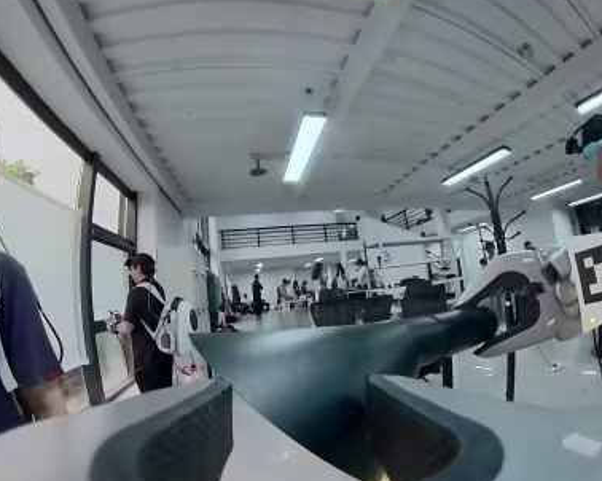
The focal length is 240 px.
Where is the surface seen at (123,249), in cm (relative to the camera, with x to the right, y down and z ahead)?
(-191.6, 6.7, 224.4)

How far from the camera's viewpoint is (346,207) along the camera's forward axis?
4304 millimetres

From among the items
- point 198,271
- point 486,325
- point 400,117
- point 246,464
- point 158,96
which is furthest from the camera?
point 198,271

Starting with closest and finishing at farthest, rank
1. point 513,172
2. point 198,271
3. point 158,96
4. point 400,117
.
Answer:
point 158,96
point 400,117
point 198,271
point 513,172

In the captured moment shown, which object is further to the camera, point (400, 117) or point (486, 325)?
point (400, 117)

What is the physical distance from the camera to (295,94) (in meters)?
1.986

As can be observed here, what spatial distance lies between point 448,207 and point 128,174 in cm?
506.3

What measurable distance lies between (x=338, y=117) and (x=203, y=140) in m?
1.441

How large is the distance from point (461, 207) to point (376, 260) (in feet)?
6.643

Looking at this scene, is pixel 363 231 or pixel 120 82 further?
pixel 363 231

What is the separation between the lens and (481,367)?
2.258 meters

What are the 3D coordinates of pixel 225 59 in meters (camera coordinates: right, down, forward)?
(-0.542, -1.340, 1.515)

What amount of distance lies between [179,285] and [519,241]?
19.942 feet

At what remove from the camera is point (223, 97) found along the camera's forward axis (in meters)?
1.894

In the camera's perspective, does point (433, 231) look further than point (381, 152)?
Yes

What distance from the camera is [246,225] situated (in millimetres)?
4848

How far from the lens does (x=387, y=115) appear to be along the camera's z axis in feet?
7.779

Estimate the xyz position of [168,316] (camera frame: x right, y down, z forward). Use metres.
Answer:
(-1.034, 0.577, 1.663)

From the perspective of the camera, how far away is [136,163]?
213.0 cm

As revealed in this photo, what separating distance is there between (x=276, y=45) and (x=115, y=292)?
2.601 metres

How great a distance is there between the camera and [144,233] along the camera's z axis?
8.368 ft

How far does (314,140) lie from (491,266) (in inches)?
82.81

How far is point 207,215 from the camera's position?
3899 millimetres
